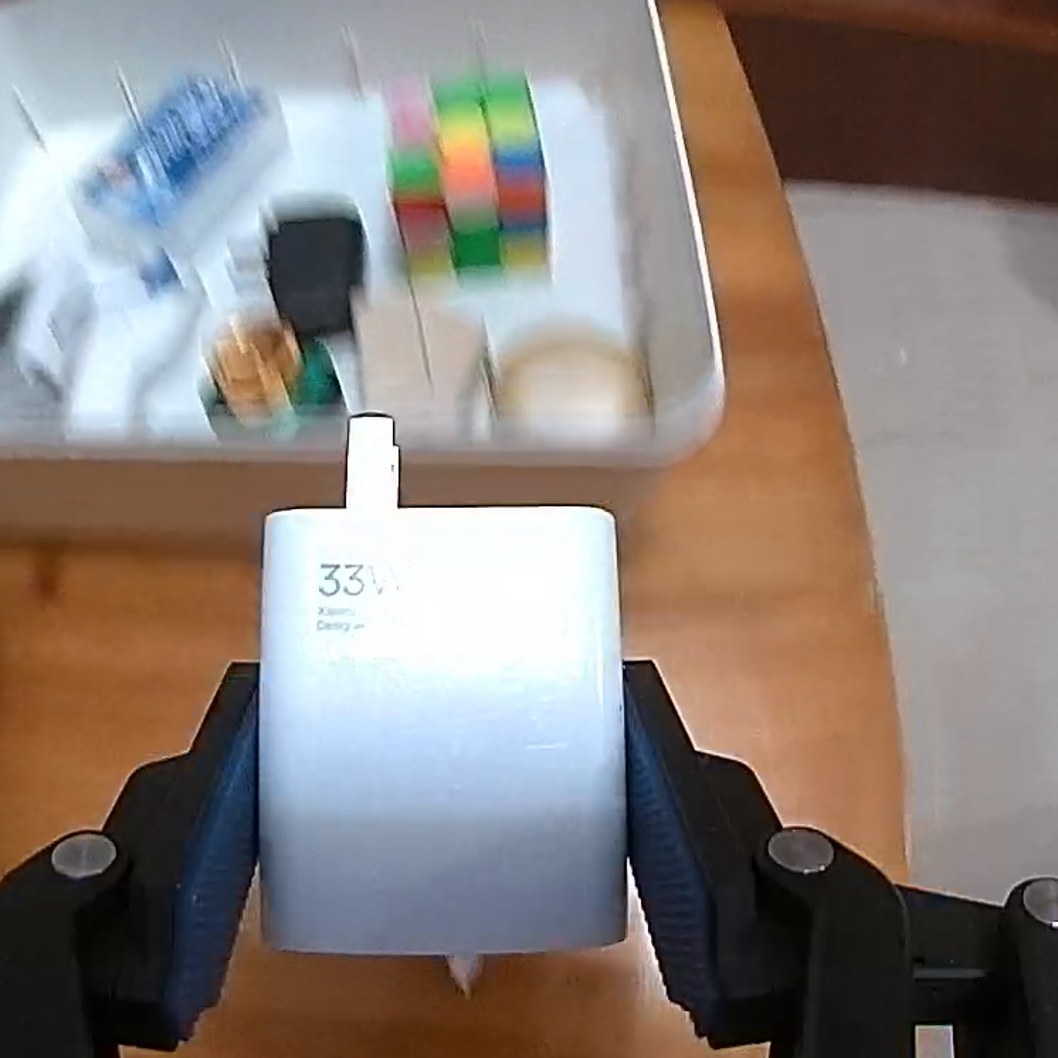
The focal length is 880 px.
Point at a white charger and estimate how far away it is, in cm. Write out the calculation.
Position in the image: (443, 759)
Endpoints: (260, 686), (620, 686)
Apparent size = 620 - 260 = 360 px
Real size ≈ 3.9 cm
Distance = focal length · real size / apparent size = 880 · 3.9 / 360 = 9.5 cm
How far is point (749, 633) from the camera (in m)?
0.255
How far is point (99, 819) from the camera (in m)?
0.244
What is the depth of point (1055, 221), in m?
1.107
